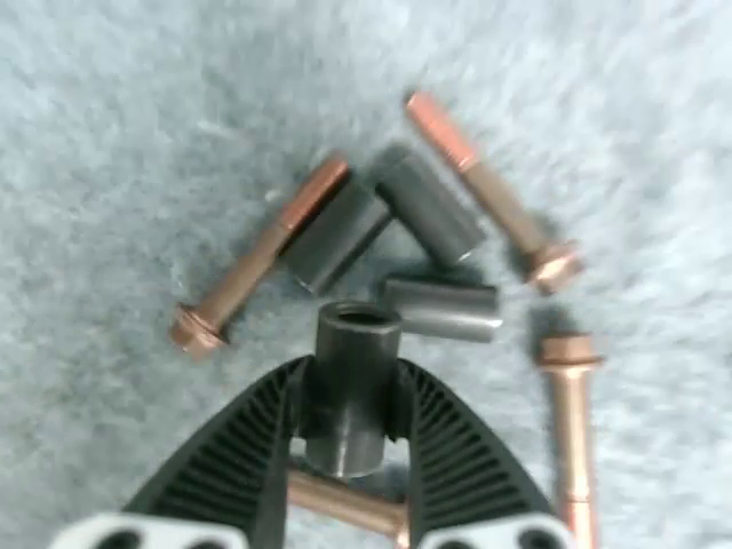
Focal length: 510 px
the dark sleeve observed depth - 4 inches
